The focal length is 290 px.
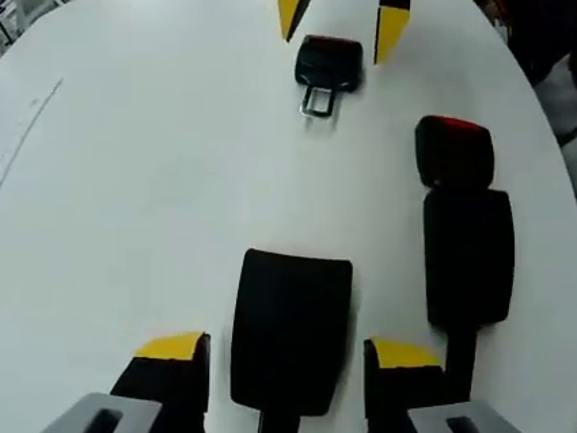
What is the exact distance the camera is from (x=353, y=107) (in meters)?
0.201

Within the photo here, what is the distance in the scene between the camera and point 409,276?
0.153 m

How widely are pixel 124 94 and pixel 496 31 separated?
0.469m

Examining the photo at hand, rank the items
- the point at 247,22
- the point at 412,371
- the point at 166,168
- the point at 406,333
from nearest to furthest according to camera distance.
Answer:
the point at 412,371, the point at 406,333, the point at 166,168, the point at 247,22

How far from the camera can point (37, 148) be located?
0.675ft

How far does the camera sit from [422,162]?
0.167 meters

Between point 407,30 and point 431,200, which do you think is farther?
point 407,30

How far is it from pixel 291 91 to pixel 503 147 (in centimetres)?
18.2

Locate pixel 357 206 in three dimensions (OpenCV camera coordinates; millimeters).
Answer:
(42, -5, 170)

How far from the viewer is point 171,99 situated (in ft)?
0.698

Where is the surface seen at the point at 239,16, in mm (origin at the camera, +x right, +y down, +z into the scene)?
(-54, -221, 262)

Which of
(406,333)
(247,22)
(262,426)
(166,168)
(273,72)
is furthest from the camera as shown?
(247,22)

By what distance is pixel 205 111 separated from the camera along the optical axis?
0.670 feet

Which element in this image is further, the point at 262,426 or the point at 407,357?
the point at 262,426

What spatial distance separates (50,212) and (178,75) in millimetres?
165

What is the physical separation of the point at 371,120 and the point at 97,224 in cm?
21.1

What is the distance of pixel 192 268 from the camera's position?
0.159 m

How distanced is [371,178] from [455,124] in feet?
0.226

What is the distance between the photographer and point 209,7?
279 mm

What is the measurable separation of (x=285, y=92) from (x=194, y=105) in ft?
0.239

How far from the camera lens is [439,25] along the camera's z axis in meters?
0.255

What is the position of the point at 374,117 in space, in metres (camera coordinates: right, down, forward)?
(0.063, -0.072, 0.197)

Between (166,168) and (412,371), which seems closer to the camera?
(412,371)
